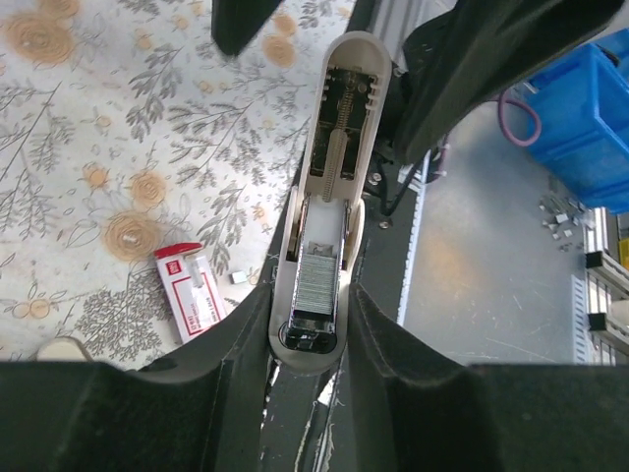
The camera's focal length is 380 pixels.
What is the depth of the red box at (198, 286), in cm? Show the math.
Physical span ≈ 3.8 cm
Opposite edges: (167, 297), (215, 281)
Span in the image = √((215 - 167)² + (297 - 281)²) = 51 px
Depth = focal length × physical span / span in the image = 380 × 3.8 / 51 = 28.3 cm
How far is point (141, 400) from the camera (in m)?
0.042
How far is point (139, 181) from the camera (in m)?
0.308
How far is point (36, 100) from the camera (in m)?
0.284
